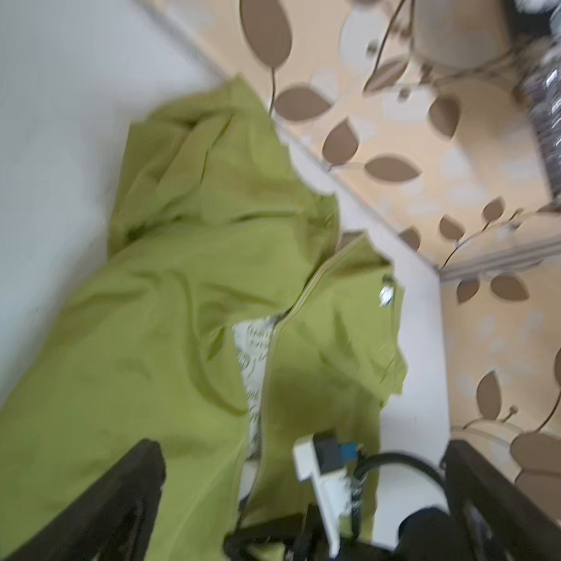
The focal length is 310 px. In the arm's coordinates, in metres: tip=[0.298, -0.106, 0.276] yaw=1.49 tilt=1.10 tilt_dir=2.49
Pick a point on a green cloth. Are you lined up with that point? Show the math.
Green cloth: at (225, 236)
Going straight down, the gripper lands at: (83, 435)
Offset right in the image ≈ 0.078 m
Offset up in the image ≈ 0.175 m
Image right, in the arm's axes = (cos(yaw), sin(yaw)) = (cos(1.49), sin(1.49)) = (0.081, 0.997)
Image up, in the arm's axes = (-sin(yaw), cos(yaw)) = (-0.997, 0.081)
Move = offset right × image right + offset up × image up = 0.078 × (0.081, 0.997) + 0.175 × (-0.997, 0.081) = (-0.168, 0.092) m
Target = tip + move = (0.298, -0.106) + (-0.168, 0.092) = (0.130, -0.014) m
Length of the move = √((-0.168)² + 0.092²) = 0.192 m
Lined up (within 0.02 m)? 0.192 ≥ 0.02, so no
